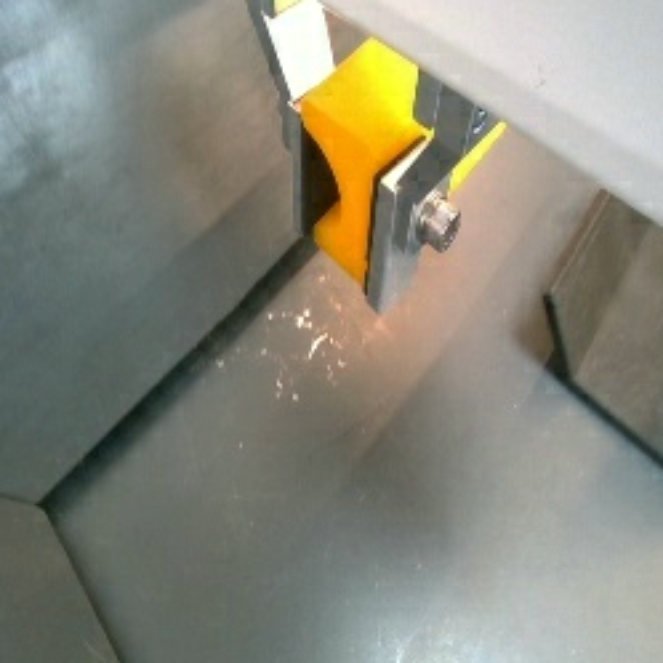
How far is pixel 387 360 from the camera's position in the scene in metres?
0.219

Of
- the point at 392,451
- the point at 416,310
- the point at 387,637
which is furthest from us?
the point at 416,310

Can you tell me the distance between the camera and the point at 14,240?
17.1 centimetres

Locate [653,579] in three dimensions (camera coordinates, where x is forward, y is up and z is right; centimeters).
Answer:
(17.5, -7.8, 13.5)

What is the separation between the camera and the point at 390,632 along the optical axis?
165 millimetres

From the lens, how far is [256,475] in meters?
0.192

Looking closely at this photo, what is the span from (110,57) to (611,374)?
0.879 feet

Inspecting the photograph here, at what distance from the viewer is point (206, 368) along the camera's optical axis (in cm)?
21.5

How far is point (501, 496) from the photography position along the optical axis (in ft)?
0.620

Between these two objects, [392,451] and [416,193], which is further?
[392,451]

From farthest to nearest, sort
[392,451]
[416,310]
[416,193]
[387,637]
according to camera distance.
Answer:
[416,310]
[392,451]
[387,637]
[416,193]

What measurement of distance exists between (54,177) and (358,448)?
16.4cm

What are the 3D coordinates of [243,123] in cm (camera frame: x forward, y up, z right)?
(22.3, 8.4, -4.7)

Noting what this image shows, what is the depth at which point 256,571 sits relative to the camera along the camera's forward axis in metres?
0.174

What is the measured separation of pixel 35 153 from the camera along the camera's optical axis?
0.575 ft

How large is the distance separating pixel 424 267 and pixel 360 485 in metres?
0.107

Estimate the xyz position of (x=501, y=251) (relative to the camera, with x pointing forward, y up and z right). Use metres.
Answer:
(0.252, 0.036, 0.103)

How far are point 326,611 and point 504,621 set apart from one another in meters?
0.072

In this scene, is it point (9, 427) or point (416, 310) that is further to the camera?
point (416, 310)

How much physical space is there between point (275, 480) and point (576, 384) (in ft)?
0.497

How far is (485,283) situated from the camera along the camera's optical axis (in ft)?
0.793

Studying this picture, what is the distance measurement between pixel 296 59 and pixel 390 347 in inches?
5.08

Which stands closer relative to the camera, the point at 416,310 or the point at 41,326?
the point at 41,326
